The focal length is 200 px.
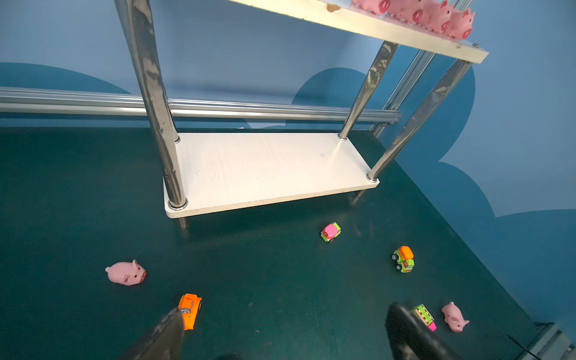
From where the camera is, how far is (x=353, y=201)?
0.559 meters

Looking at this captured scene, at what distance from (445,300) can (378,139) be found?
0.566m

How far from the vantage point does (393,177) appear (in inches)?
26.56

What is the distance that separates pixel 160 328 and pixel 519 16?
84.6 cm

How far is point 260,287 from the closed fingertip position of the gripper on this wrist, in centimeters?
29.0

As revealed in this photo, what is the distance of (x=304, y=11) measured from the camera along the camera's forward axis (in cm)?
18.2

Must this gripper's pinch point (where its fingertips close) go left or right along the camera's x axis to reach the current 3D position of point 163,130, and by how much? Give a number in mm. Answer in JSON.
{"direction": "left", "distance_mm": 138}

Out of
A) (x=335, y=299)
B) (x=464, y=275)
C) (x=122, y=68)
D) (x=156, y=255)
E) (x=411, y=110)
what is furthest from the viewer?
(x=411, y=110)

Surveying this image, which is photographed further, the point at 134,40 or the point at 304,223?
the point at 304,223

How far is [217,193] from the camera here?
0.375m

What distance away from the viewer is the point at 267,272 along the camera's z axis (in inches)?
15.11

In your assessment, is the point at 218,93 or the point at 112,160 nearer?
the point at 112,160

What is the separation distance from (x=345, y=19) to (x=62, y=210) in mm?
502

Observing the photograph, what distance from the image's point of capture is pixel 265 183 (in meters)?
0.420

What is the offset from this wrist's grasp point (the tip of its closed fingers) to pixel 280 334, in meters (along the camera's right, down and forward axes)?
(-0.004, 0.154, 0.238)

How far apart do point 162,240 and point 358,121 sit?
0.723m

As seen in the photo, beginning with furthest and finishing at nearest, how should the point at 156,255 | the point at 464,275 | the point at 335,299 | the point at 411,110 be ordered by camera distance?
1. the point at 411,110
2. the point at 464,275
3. the point at 335,299
4. the point at 156,255

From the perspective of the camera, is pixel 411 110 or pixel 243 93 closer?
pixel 243 93

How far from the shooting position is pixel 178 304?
316 mm

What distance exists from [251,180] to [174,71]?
29.6 centimetres

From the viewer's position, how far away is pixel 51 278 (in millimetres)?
293

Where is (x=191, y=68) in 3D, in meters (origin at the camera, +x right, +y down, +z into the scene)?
(-0.209, -0.280, 0.459)

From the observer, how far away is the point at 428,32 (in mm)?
246

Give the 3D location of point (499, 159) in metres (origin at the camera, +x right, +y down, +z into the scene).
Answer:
(0.575, -0.102, 0.537)

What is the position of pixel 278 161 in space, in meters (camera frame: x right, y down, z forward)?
(-0.013, -0.082, 0.469)

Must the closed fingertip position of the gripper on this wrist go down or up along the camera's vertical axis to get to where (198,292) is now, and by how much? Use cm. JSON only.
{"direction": "down", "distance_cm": 9.1}

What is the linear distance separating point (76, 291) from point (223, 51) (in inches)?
19.48
